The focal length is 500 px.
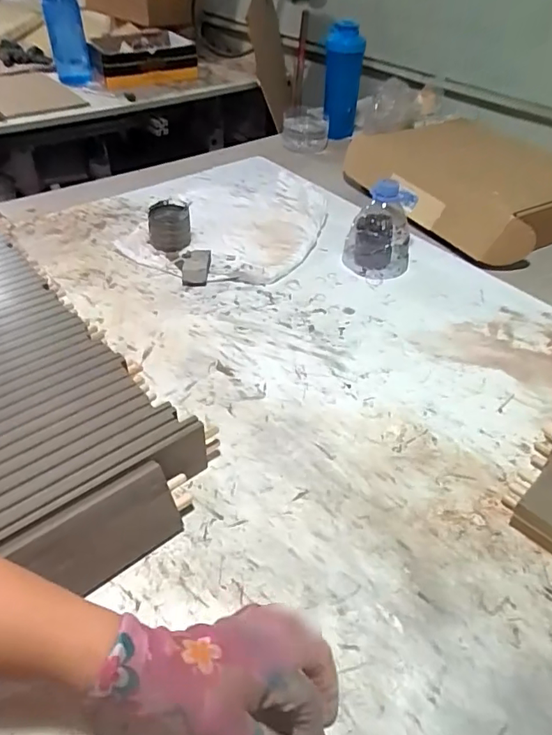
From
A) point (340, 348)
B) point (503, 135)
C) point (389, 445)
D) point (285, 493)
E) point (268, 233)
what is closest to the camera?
point (285, 493)

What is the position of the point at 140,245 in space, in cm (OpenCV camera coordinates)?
(-22.7, -20.4, 84.0)

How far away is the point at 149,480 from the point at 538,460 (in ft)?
1.30

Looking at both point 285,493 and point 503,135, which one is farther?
point 503,135

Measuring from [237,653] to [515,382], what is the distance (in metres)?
0.46

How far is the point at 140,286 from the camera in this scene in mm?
760

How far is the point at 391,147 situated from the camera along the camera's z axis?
100.7 centimetres

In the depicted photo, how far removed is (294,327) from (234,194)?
43.3cm

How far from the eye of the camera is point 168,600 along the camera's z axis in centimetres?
40.8

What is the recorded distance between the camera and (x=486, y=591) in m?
0.42

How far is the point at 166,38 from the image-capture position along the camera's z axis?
2126 millimetres

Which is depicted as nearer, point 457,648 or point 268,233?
point 457,648

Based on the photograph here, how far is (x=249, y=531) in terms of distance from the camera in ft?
1.49

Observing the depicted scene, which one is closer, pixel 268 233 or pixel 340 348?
pixel 340 348

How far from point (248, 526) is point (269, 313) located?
33.1 cm

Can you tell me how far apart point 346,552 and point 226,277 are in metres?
0.46

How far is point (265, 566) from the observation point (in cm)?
43.2

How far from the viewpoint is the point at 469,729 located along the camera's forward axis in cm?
35.0

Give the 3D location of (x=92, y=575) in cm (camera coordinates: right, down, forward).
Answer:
(-14.7, 16.7, 40.3)

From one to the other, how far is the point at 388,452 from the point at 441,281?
1.138 feet

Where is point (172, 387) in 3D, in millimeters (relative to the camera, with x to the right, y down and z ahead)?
(-123, 24, 592)

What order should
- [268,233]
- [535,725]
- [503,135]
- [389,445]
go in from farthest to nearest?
1. [503,135]
2. [268,233]
3. [389,445]
4. [535,725]

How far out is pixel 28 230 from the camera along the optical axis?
0.89 m
